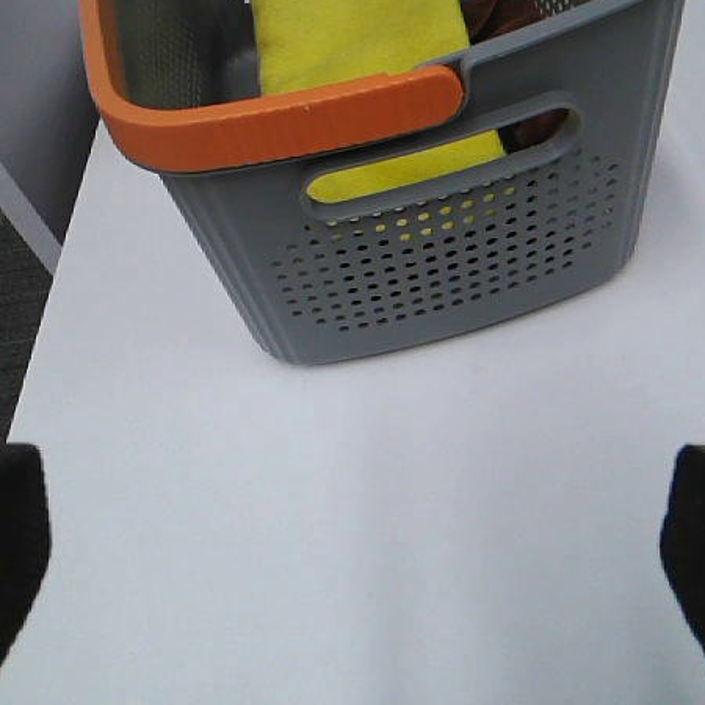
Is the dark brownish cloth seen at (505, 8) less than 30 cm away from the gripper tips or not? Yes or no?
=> No.
